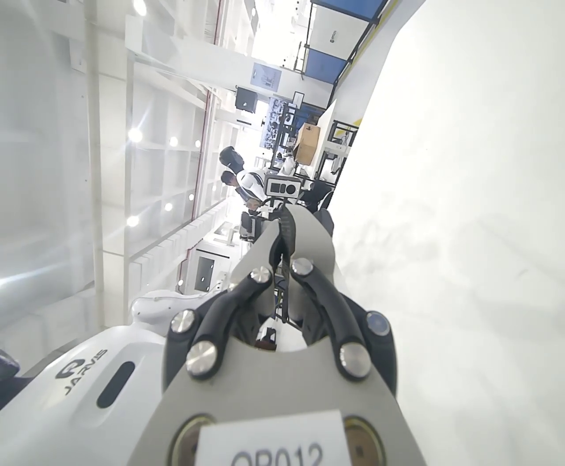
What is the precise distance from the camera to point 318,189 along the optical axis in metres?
2.535

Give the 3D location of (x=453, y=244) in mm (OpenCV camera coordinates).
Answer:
(172, 22, 205)

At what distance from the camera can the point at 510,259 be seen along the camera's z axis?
154 millimetres

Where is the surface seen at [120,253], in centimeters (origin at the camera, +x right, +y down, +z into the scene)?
(-271.5, 52.0, 322.7)

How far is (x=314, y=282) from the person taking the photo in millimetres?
80

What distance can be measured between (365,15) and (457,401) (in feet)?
12.618

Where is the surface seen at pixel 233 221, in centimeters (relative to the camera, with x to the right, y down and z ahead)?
(-147.5, -3.8, 575.4)

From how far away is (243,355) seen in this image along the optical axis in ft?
0.199

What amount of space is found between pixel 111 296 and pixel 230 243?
8.547 ft

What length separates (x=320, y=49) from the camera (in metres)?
3.484

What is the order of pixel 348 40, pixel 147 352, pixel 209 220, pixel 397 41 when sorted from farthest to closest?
1. pixel 209 220
2. pixel 348 40
3. pixel 397 41
4. pixel 147 352

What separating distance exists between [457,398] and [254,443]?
0.692 feet

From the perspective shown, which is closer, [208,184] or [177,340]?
[177,340]

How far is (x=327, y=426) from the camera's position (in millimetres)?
44

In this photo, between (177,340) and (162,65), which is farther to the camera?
(162,65)

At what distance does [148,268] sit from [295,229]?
15.872 ft

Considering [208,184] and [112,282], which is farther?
[208,184]

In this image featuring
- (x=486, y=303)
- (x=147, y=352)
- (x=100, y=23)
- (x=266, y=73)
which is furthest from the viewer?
(x=266, y=73)

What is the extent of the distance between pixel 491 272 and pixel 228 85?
4306 mm

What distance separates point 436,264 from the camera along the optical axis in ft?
0.712

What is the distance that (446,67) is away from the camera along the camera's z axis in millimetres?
287

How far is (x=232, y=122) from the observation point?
5045 millimetres

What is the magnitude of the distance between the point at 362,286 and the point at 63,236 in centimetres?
411.6
